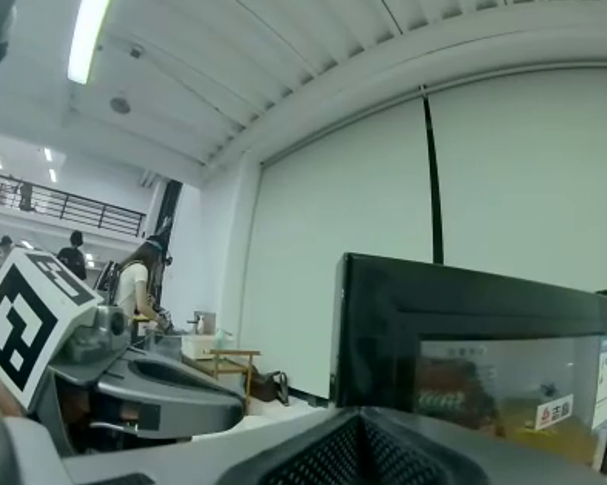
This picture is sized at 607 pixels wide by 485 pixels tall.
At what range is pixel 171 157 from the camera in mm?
2713

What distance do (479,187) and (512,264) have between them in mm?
437

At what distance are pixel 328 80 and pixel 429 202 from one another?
1240mm

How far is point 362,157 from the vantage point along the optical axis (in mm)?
1546

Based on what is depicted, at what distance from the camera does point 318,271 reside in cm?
155.2

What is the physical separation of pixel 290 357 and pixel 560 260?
1.72 meters

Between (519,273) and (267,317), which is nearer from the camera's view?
(519,273)

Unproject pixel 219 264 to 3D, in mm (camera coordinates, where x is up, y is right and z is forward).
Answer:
(-179, -766, 2153)

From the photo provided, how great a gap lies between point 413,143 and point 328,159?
658 mm

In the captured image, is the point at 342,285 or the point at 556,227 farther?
the point at 556,227

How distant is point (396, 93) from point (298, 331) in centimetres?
181.5

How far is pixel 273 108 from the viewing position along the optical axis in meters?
2.06

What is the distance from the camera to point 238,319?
2.05m

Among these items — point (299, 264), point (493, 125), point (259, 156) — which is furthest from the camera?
point (259, 156)

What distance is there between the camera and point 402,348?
0.330 feet

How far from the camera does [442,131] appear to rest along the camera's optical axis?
1202 mm

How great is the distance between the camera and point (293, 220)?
6.100 ft

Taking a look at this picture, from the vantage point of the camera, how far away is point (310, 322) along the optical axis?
4.912 feet

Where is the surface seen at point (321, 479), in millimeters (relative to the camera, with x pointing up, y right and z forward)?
(-88, 1, 61)

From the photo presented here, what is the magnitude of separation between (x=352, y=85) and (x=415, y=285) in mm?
1863

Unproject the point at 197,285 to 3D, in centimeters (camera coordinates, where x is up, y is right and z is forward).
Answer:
(-41.6, -111.7, 242.6)

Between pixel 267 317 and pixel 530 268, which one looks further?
pixel 267 317

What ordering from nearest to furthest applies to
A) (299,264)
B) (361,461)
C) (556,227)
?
1. (361,461)
2. (556,227)
3. (299,264)
